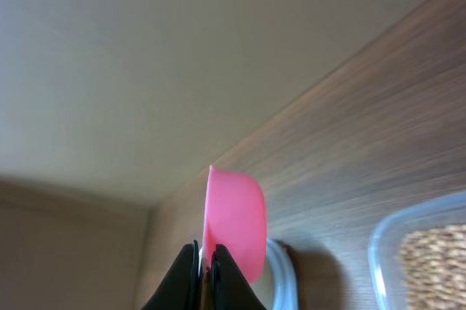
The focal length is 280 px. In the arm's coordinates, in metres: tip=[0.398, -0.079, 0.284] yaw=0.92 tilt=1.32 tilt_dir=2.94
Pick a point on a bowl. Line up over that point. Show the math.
Bowl: at (455, 209)
Where the gripper would land: right of the image
Offset right in the image ~ 0.007 m (as if seen from straight overhead; perspective puts the point's pixel left of the landing spot)
Offset up in the image ~ 0.071 m
Image right, in the arm's axes = (cos(yaw), sin(yaw)) = (cos(0.92), sin(0.92)) = (0.606, 0.796)
Image up, in the arm's axes = (-sin(yaw), cos(yaw)) = (-0.796, 0.606)
Move = offset right * image right + offset up * image up = 0.007 * (0.606, 0.796) + 0.071 * (-0.796, 0.606) = (-0.052, 0.049) m
Goal = tip + move = (0.398, -0.079) + (-0.052, 0.049) = (0.346, -0.030) m
Length of the move = sqrt((-0.052)**2 + 0.049**2) = 0.071 m
Already lined up (within 0.02 m)? 0.071 >= 0.02, so no
